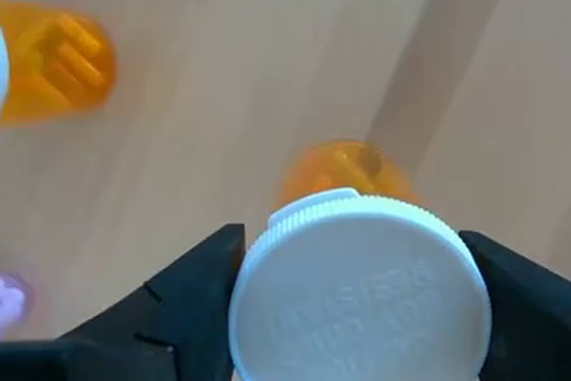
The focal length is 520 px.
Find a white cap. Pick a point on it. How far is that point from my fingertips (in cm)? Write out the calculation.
Where the fingertips would meet: pixel (360, 254), depth ≈ 11.0 cm
White cap: pixel (362, 304), depth ≈ 8.8 cm
Ahead = object depth - fingertip depth = 8.8 - 11.0 = -2.2 cm
Right of the fingertips ≈ -0.2 cm
Down from the fingertips ≈ 0.5 cm
Distance = sqrt(ahead^2 + right^2 + down^2) = sqrt((-2.2)^2 + (-0.2)^2 + 0.5^2) = 2.3 cm
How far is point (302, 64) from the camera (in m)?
0.182
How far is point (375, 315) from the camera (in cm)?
8.8
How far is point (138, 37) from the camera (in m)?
0.191
